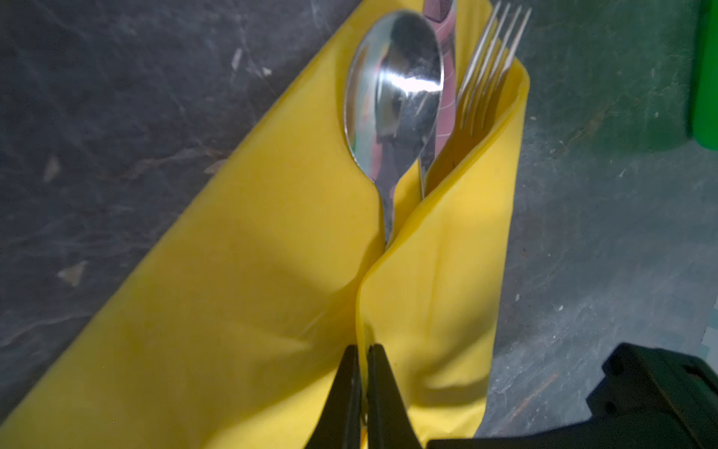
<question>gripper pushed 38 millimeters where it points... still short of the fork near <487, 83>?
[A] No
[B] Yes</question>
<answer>[B] Yes</answer>
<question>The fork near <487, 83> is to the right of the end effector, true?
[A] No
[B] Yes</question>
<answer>[B] Yes</answer>
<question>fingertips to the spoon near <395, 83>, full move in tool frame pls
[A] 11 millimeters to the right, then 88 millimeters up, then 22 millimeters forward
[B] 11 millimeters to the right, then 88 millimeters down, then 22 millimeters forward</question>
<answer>[A] 11 millimeters to the right, then 88 millimeters up, then 22 millimeters forward</answer>
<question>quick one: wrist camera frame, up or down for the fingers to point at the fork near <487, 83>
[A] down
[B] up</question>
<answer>[B] up</answer>
